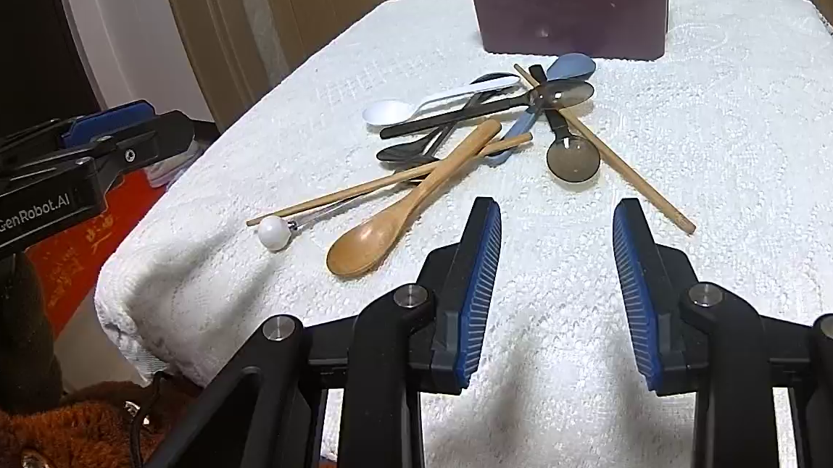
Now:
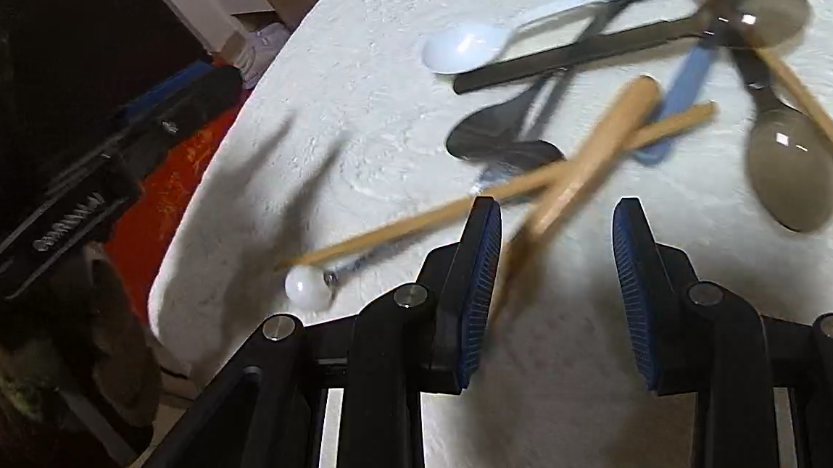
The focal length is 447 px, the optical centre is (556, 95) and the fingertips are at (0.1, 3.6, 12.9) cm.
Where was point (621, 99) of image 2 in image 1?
[478, 131]
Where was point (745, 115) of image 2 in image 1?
[549, 141]
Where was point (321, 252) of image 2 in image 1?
[287, 209]
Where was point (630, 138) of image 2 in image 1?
[479, 149]
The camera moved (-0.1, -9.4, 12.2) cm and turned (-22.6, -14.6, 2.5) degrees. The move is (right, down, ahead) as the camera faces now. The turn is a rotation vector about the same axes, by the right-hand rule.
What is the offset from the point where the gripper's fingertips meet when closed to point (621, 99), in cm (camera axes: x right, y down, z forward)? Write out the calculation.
In image 1: (478, 131)
Lens distortion: small
Without the rotation = (478, 131) rotated by (22.6, 14.6, -2.5) degrees = (591, -50)
Parallax in y = -50 - 99 = -149 px
Pixels from centre = -50 - 95 = -145 px
Depth = (focal length * move down - pixels from centre * move ahead) / parallax = (447 * (-9.4) - (-145) * 12.2) / (-149) = (-4201.8 - (-1769)) / (-149) = -2432.8 / (-149) = 16.3 cm
Right of the camera = (x - centre x) * depth / focal length = (621 - 556) * 16.3 / 447 = 2.4 cm
Down from the camera = (y - centre y) * depth / focal length = (99 - 95) * 16.3 / 447 = 0.1 cm
Offset = (right, down, depth) - fingertips = (2.4, 0.1, 16.3) - (0.1, 3.6, 12.9) = (2.3, -3.5, 3.4) cm
Between the fingers? no
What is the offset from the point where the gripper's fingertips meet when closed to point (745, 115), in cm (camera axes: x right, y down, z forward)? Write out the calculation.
In image 1: (549, 141)
Lens distortion: small
Without the rotation = (549, 141) rotated by (22.6, 14.6, -2.5) degrees = (667, -44)
Parallax in y = -44 - 115 = -159 px
Pixels from centre = -44 - 95 = -139 px
Depth = (focal length * move down - pixels from centre * move ahead) / parallax = (447 * (-9.4) - (-139) * 12.2) / (-159) = (-4201.8 - (-1695.8)) / (-159) = -2506 / (-159) = 15.8 cm
Right of the camera ≈ 7.1 cm
Down from the camera ≈ 0.8 cm
Offset = (right, down, depth) - fingertips = (7.1, 0.8, 15.8) - (0.1, 3.6, 12.9) = (7.0, -2.8, 2.9) cm
Between the fingers? no
